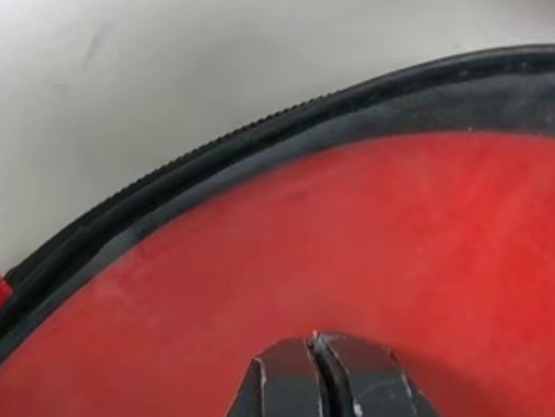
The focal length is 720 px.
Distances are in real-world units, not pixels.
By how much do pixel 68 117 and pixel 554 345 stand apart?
4.04 inches

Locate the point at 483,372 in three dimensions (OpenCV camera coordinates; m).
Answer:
(0.030, 0.024, 0.105)

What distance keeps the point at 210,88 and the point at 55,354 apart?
6.9cm

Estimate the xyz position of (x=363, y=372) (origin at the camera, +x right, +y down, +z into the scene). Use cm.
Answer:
(1.0, 1.9, 8.1)

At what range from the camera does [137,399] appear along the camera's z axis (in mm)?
105

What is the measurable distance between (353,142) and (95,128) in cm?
5.6

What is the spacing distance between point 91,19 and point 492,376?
116 mm

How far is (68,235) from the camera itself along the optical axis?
0.116 m

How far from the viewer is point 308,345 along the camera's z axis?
97 mm

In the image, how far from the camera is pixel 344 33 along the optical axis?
0.161 meters

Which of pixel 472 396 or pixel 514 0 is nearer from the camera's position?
pixel 472 396

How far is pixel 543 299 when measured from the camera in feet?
0.363

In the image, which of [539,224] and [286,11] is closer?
[539,224]

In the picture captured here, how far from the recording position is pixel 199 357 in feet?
0.354

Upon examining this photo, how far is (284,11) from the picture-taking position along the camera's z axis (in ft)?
0.539

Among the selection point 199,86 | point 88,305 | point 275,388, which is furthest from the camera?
point 199,86

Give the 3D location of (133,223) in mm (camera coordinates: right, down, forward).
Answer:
(-24, 2, 117)

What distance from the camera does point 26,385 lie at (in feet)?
0.344

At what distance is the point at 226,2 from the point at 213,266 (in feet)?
0.247

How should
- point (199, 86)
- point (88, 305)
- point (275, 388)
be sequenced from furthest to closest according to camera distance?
point (199, 86) → point (88, 305) → point (275, 388)

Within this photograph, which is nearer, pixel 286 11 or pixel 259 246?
pixel 259 246

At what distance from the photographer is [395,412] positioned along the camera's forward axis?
0.241ft

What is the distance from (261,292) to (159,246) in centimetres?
1.8
